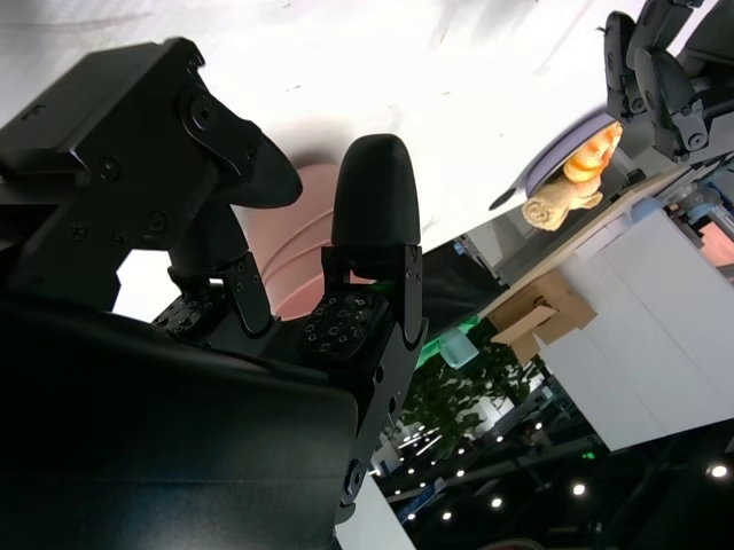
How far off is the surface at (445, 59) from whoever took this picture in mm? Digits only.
344
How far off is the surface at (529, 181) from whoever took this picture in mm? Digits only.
717
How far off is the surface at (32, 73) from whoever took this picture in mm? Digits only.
175
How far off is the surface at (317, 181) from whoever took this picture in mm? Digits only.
335
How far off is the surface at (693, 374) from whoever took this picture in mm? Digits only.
2099
